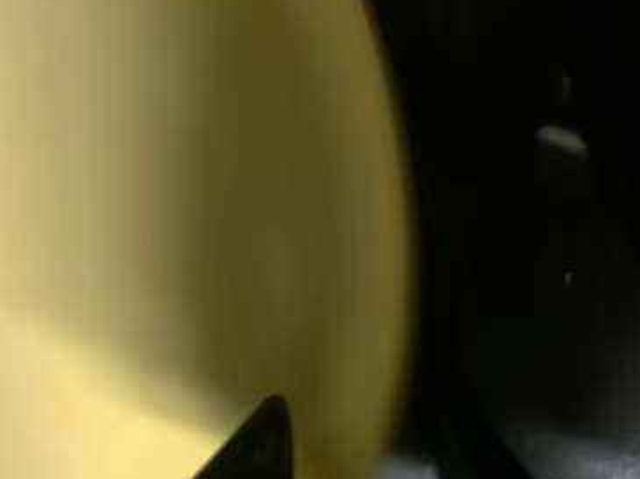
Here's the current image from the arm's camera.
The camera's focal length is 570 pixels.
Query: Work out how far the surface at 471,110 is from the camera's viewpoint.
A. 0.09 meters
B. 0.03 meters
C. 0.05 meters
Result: A.
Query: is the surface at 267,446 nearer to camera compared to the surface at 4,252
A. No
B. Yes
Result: B.
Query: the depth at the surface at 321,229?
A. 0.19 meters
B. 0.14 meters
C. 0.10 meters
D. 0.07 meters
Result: C.
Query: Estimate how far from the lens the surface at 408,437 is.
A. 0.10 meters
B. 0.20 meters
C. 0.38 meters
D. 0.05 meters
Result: A.
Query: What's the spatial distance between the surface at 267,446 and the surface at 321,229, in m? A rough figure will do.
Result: 0.04 meters.
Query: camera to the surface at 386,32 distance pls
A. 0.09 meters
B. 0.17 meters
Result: A.
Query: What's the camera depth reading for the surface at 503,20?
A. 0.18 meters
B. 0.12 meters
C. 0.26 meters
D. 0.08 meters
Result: D.
